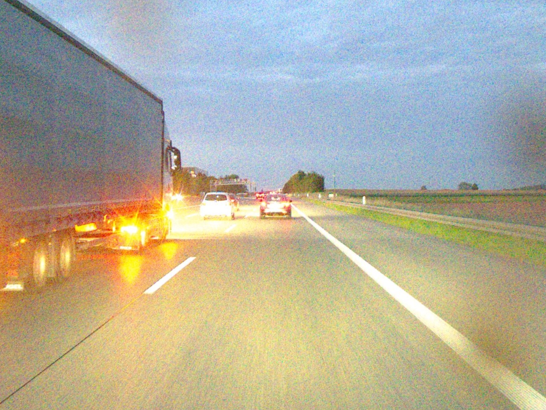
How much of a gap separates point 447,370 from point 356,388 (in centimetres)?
105

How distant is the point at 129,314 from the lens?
9.51 metres

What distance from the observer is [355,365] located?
664 cm

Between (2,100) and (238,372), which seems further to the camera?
(2,100)

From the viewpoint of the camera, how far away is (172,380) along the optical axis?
20.5 feet

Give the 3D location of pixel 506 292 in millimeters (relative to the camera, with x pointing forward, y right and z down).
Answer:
(11642, 3629, 1303)

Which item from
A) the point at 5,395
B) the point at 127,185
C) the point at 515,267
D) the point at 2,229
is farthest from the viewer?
the point at 127,185

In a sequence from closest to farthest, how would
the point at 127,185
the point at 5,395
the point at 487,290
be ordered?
the point at 5,395 < the point at 487,290 < the point at 127,185

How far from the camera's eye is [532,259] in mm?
17069

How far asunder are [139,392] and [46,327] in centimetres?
291

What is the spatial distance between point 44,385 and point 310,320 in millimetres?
3802

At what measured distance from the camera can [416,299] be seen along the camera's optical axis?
425 inches

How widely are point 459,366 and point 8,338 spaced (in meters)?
4.59

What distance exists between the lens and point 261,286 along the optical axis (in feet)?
40.7

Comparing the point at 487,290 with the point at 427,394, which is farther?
the point at 487,290

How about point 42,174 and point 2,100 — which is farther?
point 42,174

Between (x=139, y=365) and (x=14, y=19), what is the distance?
17.4 ft

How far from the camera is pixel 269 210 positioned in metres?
42.7

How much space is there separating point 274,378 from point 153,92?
14.4m

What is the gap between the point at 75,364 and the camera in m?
6.78

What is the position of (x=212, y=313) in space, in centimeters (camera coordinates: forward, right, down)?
(959, -77, 131)

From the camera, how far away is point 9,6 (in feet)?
31.6

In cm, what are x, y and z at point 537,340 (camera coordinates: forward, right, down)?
(787, 279, 136)
